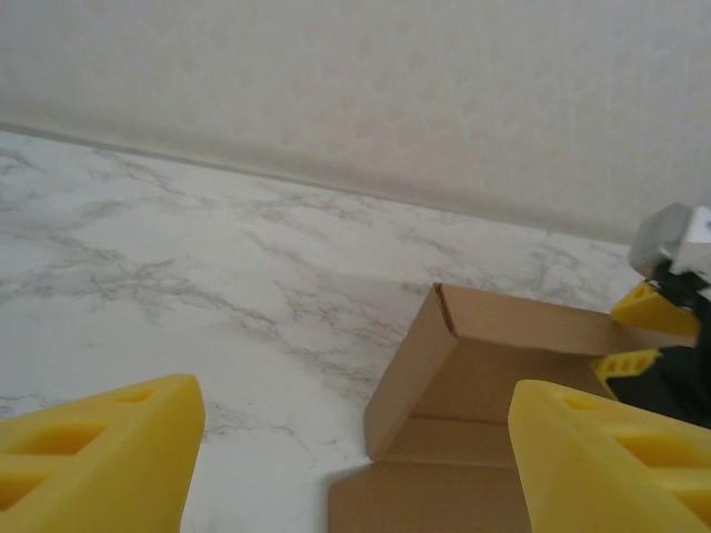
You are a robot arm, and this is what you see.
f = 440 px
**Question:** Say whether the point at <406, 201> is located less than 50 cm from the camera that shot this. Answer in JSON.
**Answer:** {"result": false}

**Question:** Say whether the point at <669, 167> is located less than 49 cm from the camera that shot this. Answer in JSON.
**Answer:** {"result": false}

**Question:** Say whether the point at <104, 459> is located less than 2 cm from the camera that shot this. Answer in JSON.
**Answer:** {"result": false}

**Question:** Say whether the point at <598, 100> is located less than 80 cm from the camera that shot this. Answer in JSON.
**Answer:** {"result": true}

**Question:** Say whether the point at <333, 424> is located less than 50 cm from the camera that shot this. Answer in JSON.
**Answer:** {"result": true}

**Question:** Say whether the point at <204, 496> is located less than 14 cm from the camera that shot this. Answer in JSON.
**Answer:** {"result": false}

